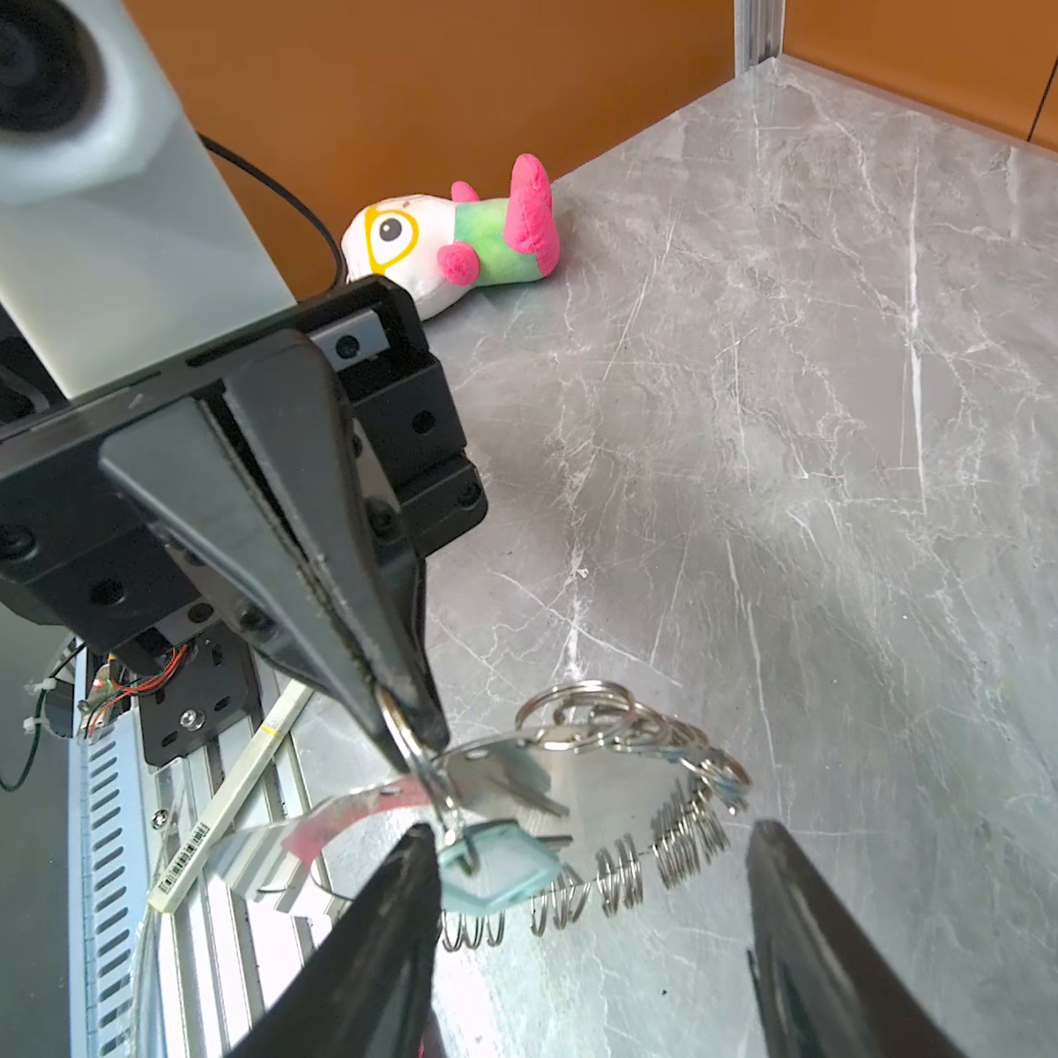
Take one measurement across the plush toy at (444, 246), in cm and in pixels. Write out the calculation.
Physical span ≈ 17.5 cm
Opposite edges: (350, 277), (552, 211)
Span in the image = √((552 − 350)² + (277 − 211)²) = 213 px
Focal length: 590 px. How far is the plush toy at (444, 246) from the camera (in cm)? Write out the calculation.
Distance from the camera = focal length × physical span ÷ span in the image = 590 × 17.5 ÷ 213 = 48.5 cm
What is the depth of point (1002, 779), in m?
0.272
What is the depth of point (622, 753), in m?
0.108
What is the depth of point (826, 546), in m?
0.350
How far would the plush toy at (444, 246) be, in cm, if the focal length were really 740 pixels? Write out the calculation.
Distance from the camera = focal length × physical span ÷ span in the image = 740 × 17.5 ÷ 213 = 60.8 cm
